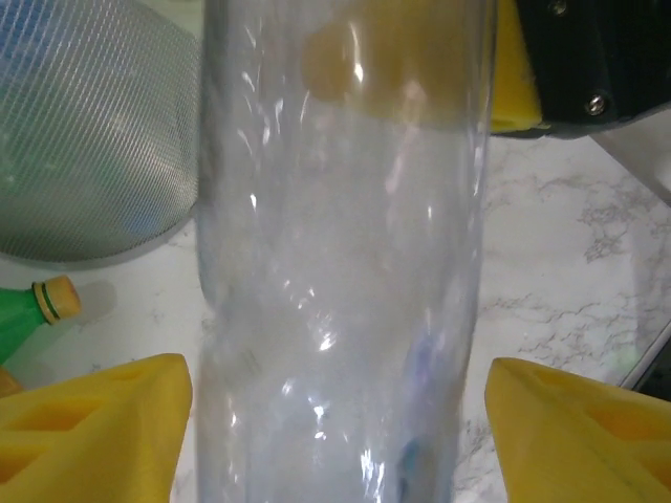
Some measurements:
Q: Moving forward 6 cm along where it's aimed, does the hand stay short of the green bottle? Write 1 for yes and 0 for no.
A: 1
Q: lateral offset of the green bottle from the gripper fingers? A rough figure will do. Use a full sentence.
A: The arm's lateral step to align the jaws with the green bottle is 20 cm left.
